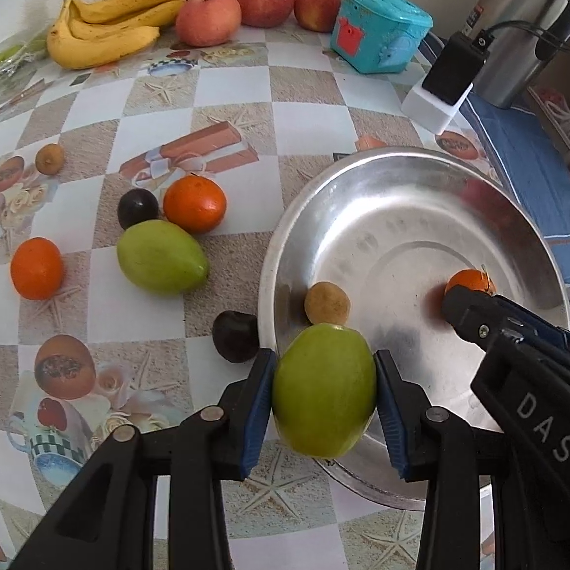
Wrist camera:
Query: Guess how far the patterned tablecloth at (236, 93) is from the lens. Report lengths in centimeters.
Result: approx. 21.8 cm
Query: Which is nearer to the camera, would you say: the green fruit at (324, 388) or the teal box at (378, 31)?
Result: the green fruit
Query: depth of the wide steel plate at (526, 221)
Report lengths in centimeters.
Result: approx. 20.1 cm
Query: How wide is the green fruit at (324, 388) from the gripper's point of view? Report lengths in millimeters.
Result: approx. 37 mm
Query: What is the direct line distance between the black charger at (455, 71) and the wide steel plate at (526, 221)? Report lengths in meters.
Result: approx. 0.144 m
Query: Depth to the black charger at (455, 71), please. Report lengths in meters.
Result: approx. 0.200 m
